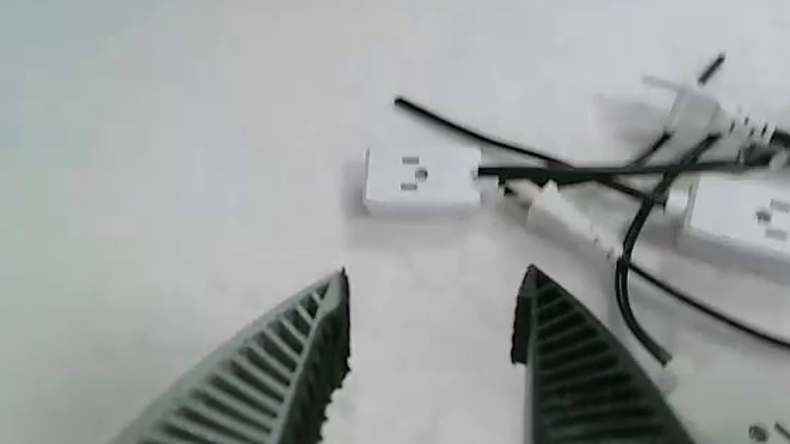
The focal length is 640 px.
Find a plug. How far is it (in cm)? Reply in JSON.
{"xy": [415, 178], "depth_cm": 26.5}
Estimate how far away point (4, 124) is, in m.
0.359
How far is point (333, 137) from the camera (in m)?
0.308
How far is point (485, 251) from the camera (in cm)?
26.3
